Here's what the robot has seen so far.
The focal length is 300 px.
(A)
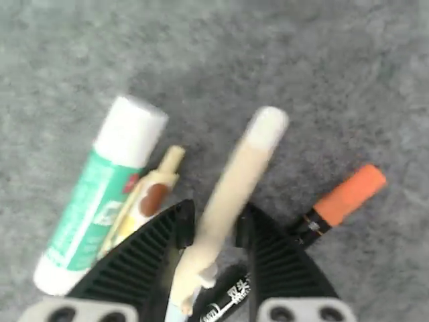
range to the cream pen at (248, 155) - 0.111 m.
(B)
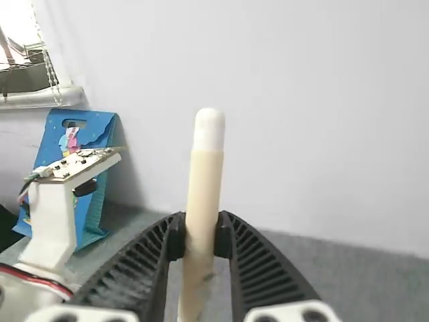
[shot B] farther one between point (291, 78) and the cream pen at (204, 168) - Point (291, 78).
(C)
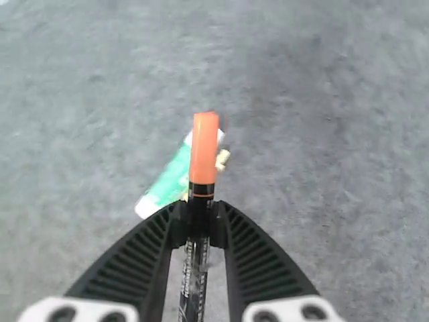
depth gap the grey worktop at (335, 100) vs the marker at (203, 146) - 0.092 m.
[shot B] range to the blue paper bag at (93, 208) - 0.560 m.
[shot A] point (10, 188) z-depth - 0.131 m.
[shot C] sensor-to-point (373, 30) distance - 0.216 m.
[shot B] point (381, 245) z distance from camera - 0.459 m.
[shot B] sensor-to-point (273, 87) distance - 0.436 m.
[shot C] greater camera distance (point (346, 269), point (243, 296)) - Point (346, 269).
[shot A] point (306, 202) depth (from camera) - 0.116 m.
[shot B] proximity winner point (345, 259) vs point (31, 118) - Point (345, 259).
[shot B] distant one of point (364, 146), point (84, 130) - Point (84, 130).
